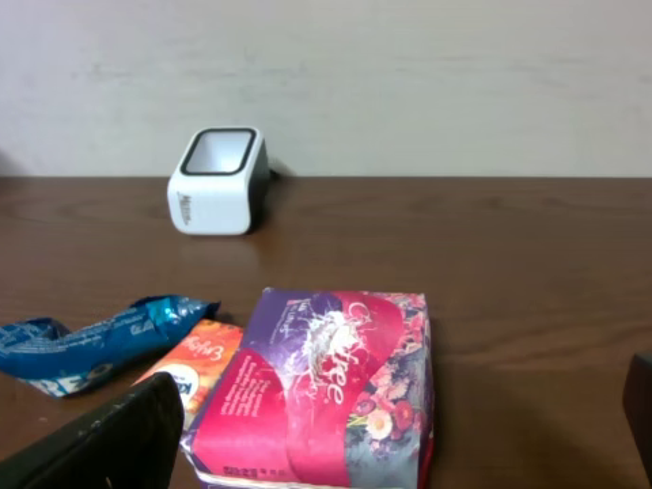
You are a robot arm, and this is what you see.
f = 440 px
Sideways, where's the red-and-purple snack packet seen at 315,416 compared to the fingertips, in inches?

For the red-and-purple snack packet seen at 315,416: 1.5 inches left.

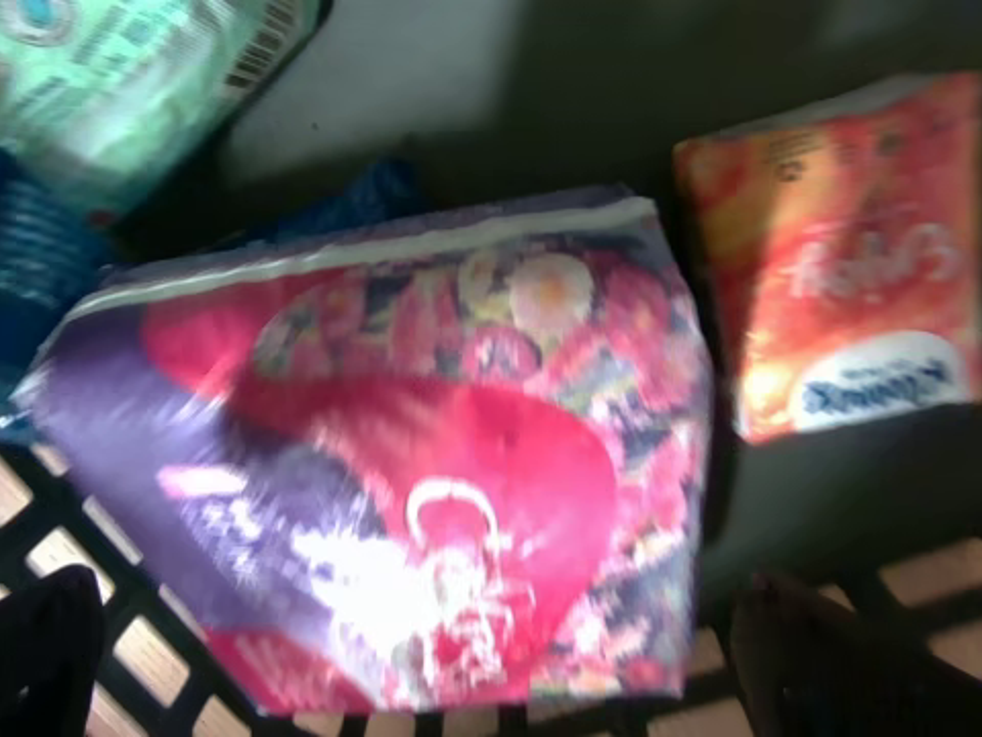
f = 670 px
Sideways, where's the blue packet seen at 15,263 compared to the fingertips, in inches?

For the blue packet seen at 15,263: 3.2 inches left.

